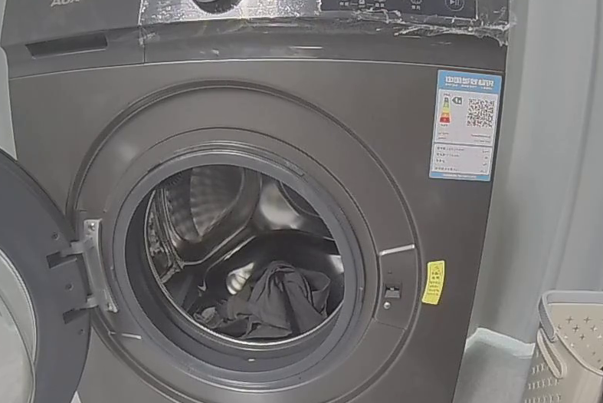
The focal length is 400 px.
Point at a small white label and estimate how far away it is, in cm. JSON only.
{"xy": [464, 112], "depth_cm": 39.2}
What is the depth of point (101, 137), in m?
0.43
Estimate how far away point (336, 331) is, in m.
0.50
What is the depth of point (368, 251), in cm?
46.0
